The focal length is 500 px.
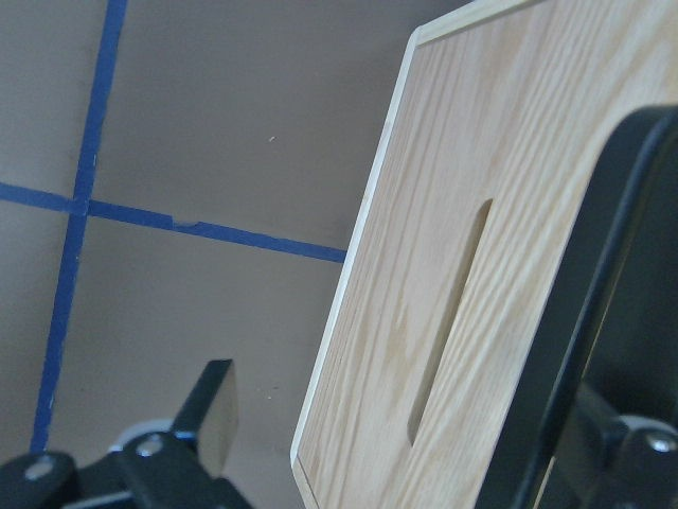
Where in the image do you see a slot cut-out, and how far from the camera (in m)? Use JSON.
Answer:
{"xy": [449, 319], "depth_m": 0.233}

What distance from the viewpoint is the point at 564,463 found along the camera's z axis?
122 millimetres

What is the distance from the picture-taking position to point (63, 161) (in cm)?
29.7

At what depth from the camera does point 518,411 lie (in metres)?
0.139

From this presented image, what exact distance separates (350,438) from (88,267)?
0.196 meters

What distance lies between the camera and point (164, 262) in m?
0.329

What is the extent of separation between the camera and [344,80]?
0.341 m

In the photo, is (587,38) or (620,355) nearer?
(620,355)

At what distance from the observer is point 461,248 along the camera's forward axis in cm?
23.6

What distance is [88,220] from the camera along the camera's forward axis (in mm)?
309

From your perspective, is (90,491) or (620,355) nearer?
(90,491)

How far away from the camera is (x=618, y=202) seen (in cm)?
11.8

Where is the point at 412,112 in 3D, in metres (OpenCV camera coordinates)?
(0.042, -0.090, 0.320)

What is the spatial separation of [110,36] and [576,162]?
26.7 cm

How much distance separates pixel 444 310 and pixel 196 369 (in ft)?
0.654

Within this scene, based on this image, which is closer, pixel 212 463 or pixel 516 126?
pixel 212 463

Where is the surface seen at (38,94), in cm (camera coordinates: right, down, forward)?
(-17.9, -9.2, 28.6)

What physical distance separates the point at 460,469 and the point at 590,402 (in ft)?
0.333
